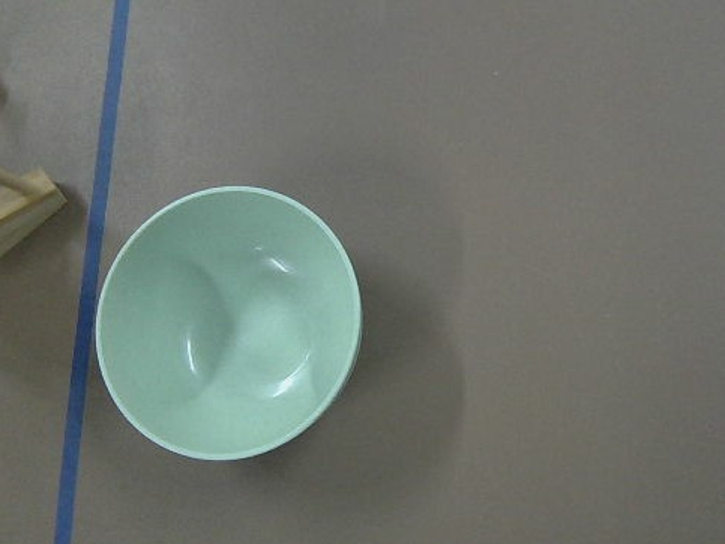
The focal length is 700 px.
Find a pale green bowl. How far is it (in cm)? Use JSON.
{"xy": [228, 314], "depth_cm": 39.3}
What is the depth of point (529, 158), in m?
0.393
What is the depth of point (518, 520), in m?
0.363
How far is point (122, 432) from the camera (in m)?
0.397
